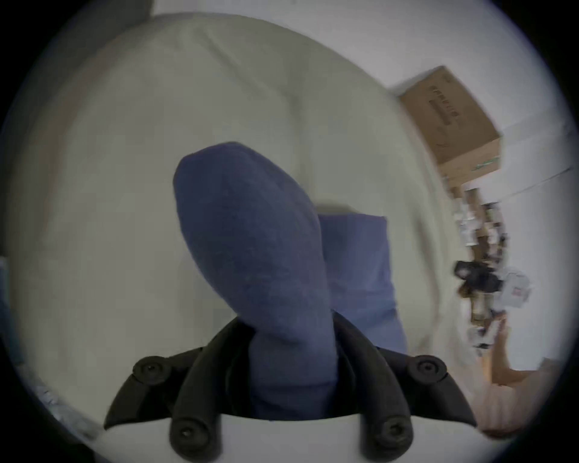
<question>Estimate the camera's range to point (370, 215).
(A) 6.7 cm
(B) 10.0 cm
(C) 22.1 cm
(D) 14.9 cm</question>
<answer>(C) 22.1 cm</answer>
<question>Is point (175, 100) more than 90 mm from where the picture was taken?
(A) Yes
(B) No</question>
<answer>(A) Yes</answer>
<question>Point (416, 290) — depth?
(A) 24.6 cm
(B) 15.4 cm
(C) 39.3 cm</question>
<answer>(A) 24.6 cm</answer>
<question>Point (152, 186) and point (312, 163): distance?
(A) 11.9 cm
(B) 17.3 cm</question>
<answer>(B) 17.3 cm</answer>
